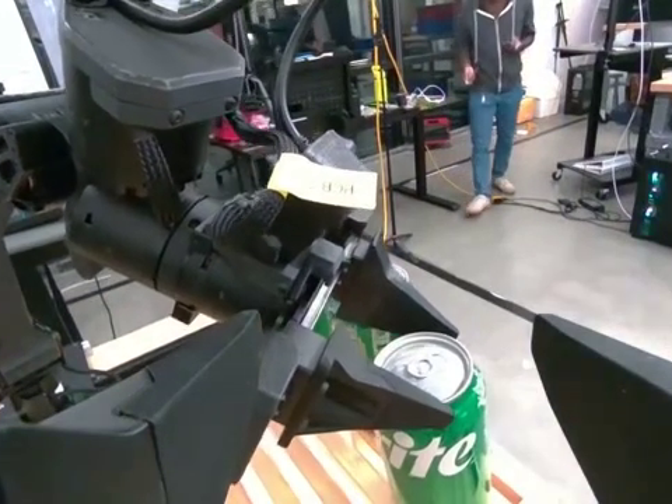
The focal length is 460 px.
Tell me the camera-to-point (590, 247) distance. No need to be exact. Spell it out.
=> Two hundred fifty-six centimetres.
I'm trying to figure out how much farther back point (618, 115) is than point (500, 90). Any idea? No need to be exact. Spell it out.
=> Fifty-one centimetres.
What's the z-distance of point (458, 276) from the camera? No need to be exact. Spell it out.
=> Two hundred forty-eight centimetres.
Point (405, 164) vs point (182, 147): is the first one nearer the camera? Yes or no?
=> No.
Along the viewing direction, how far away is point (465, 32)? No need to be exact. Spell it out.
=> Two hundred seventy-eight centimetres.
